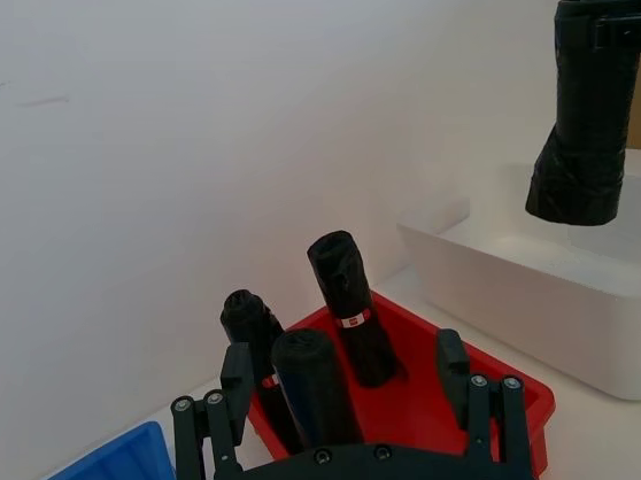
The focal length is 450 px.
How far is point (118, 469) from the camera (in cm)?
38.0
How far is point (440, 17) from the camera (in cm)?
60.8
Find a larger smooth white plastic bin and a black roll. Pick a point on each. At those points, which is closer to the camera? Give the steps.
Larger smooth white plastic bin: at (589, 300), depth: about 33.2 cm
Black roll: at (334, 255), depth: about 39.3 cm
Compare the depths: 33.2 < 39.3
Closer to the camera: larger smooth white plastic bin
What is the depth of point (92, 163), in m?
0.44
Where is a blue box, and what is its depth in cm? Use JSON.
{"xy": [134, 458], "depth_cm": 38.7}
